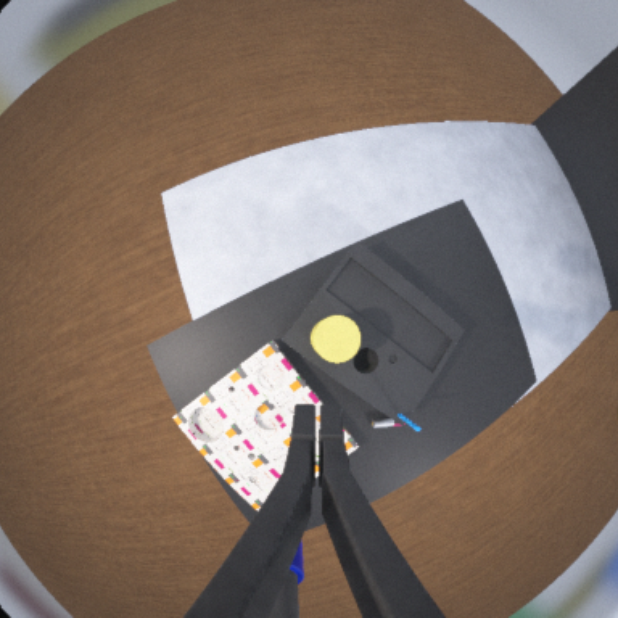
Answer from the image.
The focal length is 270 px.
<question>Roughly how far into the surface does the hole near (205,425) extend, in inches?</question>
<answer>0.8</answer>
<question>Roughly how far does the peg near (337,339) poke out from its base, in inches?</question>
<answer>2.1</answer>
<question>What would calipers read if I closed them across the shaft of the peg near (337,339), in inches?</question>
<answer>1.8</answer>
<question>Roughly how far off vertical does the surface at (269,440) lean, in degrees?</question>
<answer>90</answer>
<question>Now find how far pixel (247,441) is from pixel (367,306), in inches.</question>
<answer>9.7</answer>
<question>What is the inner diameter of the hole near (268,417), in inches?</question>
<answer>1.6</answer>
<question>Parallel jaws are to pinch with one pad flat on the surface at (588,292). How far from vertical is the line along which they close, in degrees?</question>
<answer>0</answer>
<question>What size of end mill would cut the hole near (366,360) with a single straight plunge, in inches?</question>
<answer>1.3</answer>
